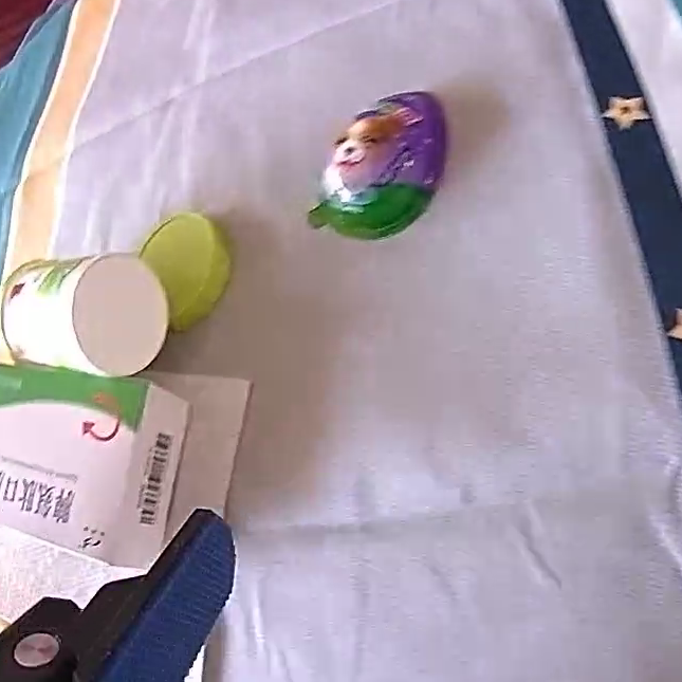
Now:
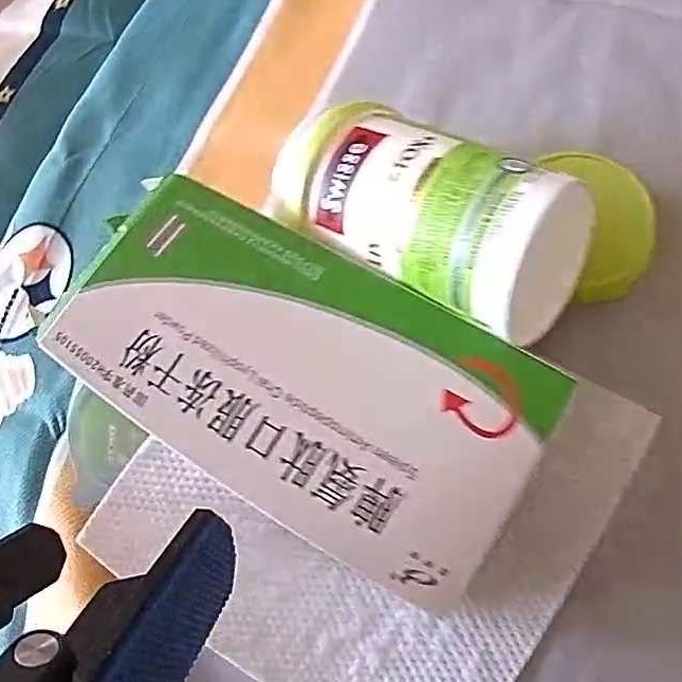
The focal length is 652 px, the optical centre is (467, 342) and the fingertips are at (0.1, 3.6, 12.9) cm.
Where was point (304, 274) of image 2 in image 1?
[14, 387]
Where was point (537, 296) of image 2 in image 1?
[123, 339]
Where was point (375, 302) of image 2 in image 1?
[45, 386]
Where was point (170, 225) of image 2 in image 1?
out of view
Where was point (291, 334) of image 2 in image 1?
[11, 425]
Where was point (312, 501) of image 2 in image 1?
[36, 517]
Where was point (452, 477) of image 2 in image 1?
[94, 472]
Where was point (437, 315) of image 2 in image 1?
[77, 378]
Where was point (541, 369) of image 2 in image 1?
[131, 384]
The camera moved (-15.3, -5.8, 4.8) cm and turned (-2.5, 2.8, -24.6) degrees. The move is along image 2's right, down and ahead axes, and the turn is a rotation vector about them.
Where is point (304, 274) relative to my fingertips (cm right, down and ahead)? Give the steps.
Same point in image 1: (14, 387)
Lens distortion: too large to triangulate
Depth by eye ≈ 17.6 cm
Right of the camera = (x − centre x) × depth ÷ focal length = (304 − 467) × 17.6 ÷ 652 = -4.4 cm
Down from the camera = (y − centre y) × depth ÷ focal length = (274 − 342) × 17.6 ÷ 652 = -1.8 cm
Offset = (right, down, depth) − fingertips = (-4.4, -1.8, 17.6) − (0.1, 3.6, 12.9) = (-4.5, -5.4, 4.7) cm
Between the fingers? no
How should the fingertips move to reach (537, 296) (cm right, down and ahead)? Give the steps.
Same point in image 1: (123, 339)
Lens distortion: too large to triangulate
Depth by eye ≈ 16.8 cm
Right of the camera = (x − centre x) × depth ÷ focal length = (537 − 467) × 16.8 ÷ 652 = 1.8 cm
Down from the camera = (y − centre y) × depth ÷ focal length = (296 − 342) × 16.8 ÷ 652 = -1.2 cm
Offset = (right, down, depth) − fingertips = (1.8, -1.2, 16.8) − (0.1, 3.6, 12.9) = (1.7, -4.8, 3.9) cm
Between the fingers? no
